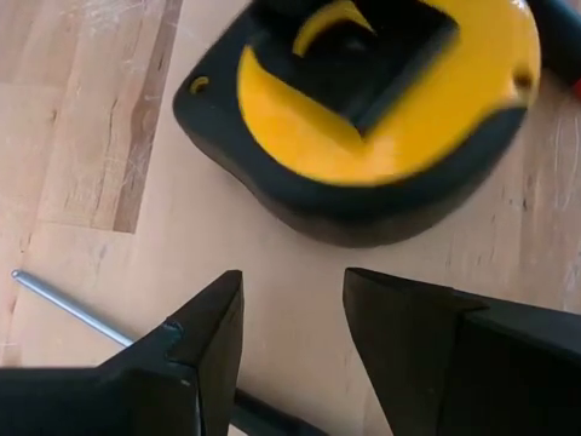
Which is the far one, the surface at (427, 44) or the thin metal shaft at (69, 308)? the thin metal shaft at (69, 308)
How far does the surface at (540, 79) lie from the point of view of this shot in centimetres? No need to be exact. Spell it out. fourteen centimetres
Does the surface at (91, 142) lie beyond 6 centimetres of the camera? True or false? true
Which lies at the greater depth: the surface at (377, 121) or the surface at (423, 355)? the surface at (377, 121)
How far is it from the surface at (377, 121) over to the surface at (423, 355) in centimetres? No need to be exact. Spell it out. five centimetres
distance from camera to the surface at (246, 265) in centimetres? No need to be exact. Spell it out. fourteen centimetres
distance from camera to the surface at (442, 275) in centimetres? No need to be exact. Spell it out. thirteen centimetres
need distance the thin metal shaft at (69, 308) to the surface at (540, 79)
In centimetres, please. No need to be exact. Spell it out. nineteen centimetres
